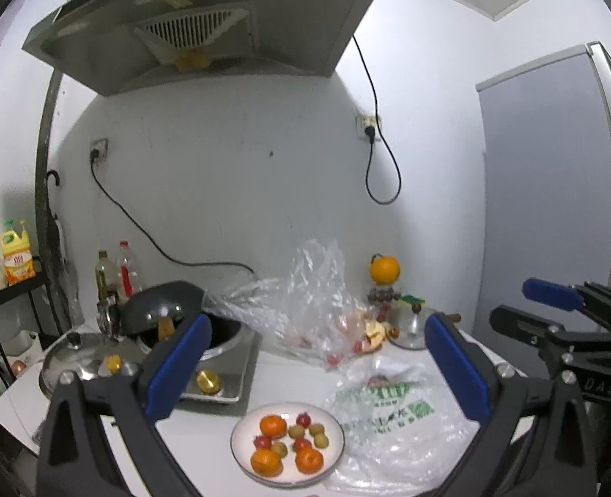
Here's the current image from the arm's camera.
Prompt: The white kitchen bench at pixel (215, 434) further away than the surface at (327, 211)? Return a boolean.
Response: False

